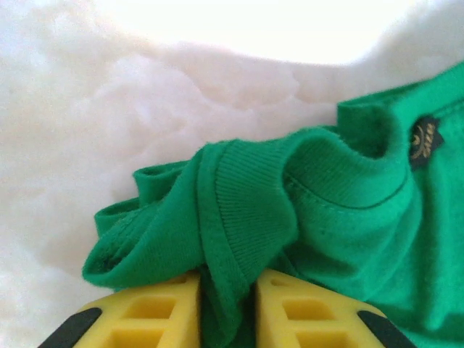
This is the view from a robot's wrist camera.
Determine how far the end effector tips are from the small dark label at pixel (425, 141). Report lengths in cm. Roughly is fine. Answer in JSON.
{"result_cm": 9}
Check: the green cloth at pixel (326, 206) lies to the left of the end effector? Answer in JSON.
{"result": false}
